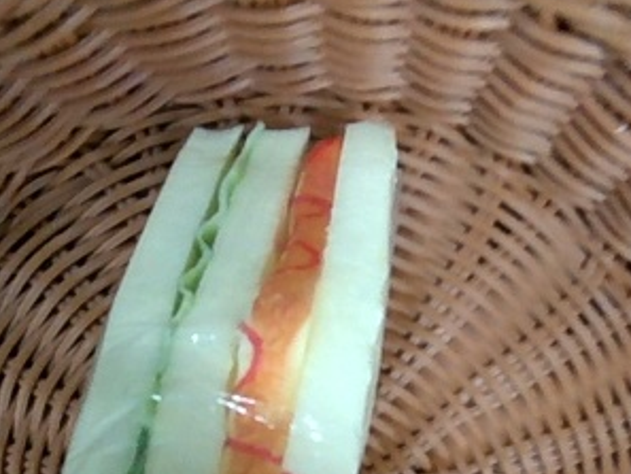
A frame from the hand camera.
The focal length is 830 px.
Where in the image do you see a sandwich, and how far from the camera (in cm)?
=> (x=234, y=460), 13.4 centimeters
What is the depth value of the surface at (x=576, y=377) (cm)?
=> 20.6 centimeters
